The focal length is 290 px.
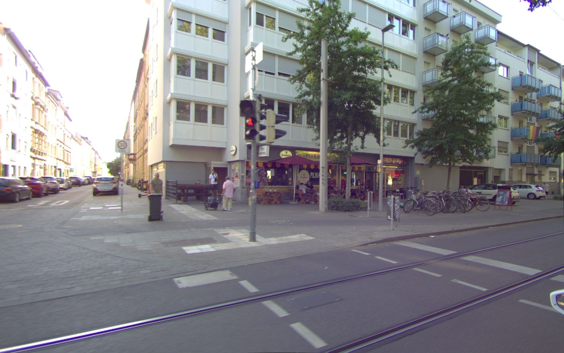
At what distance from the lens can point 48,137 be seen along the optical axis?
45893mm

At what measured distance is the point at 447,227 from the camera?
9236 millimetres

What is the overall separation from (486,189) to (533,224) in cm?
1211

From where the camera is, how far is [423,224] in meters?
9.62

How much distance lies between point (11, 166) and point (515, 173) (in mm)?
56336

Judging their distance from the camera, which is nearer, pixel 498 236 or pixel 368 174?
pixel 498 236

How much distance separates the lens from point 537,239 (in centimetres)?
799

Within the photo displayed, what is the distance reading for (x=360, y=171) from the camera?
2451cm

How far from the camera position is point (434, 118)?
21.0 m

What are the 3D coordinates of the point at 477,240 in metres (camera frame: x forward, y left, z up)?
(7.57, -5.05, -1.56)

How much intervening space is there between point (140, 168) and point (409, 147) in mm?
30397

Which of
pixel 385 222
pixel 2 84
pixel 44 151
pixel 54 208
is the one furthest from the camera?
pixel 44 151

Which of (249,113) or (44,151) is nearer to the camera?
(249,113)

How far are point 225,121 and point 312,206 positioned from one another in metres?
8.44

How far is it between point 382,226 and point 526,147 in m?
38.2

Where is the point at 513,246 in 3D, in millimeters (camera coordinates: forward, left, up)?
(6944, -5519, -1564)

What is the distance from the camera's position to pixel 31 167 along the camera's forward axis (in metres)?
38.1

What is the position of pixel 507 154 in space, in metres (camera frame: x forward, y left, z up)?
(33.06, -25.56, 2.65)

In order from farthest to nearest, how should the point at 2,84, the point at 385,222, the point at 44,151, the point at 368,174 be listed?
the point at 44,151 > the point at 2,84 > the point at 368,174 > the point at 385,222

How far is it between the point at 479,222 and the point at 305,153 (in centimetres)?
1162

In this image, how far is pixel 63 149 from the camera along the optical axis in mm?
59525

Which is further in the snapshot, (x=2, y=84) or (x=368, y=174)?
(x=2, y=84)

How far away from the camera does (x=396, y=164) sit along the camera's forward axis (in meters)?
25.0
